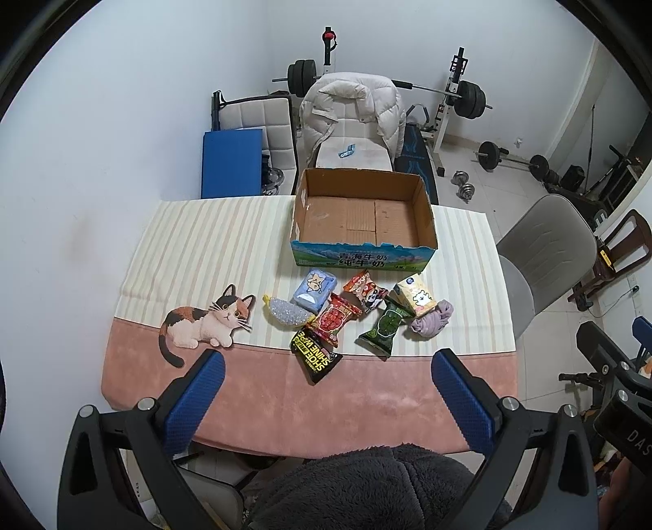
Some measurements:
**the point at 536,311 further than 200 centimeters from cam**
no

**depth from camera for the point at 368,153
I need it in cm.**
approximately 130.9 centimeters

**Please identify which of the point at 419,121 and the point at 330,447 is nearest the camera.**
the point at 330,447

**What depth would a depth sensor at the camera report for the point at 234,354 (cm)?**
approximately 54.0 centimeters

